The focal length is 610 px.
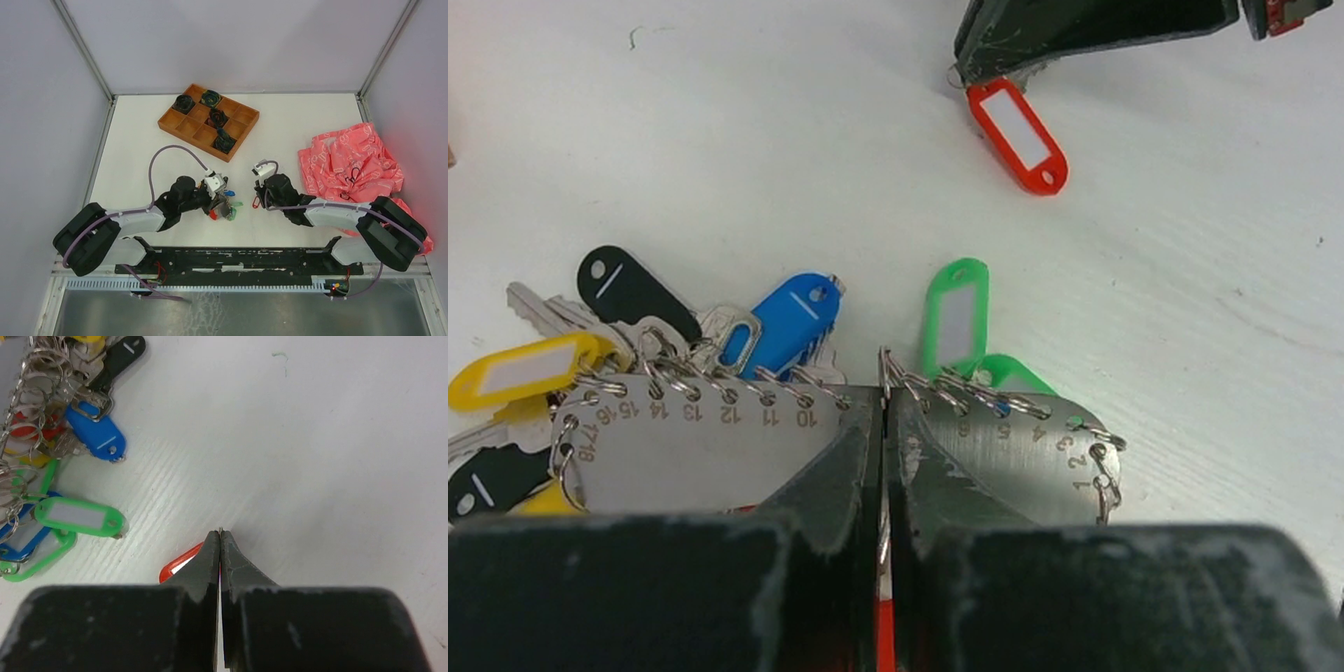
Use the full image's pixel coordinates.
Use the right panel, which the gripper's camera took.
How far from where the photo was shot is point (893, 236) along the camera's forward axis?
0.691 feet

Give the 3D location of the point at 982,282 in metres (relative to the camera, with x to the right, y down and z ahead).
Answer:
(0.028, -0.018, 0.200)

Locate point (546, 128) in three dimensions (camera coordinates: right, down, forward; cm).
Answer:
(-12.5, -7.4, 21.4)

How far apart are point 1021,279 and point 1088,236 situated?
0.030 meters

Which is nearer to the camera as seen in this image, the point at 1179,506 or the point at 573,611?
the point at 573,611

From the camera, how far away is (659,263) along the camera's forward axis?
0.203 metres

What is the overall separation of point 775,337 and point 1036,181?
0.105 meters

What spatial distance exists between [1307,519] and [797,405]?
0.167 m

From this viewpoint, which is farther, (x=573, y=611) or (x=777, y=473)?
(x=777, y=473)

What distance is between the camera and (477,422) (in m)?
0.187

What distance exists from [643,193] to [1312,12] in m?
0.201

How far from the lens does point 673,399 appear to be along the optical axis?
0.158 metres

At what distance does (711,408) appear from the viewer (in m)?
0.158

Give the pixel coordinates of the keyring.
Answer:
(683, 459)

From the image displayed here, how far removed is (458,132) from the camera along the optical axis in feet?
0.693

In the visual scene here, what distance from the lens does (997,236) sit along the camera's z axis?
213mm

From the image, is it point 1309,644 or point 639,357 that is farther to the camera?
point 639,357

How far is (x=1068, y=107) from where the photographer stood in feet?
0.748

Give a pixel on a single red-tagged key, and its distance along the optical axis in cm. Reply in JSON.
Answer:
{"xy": [1020, 137], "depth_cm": 21.5}
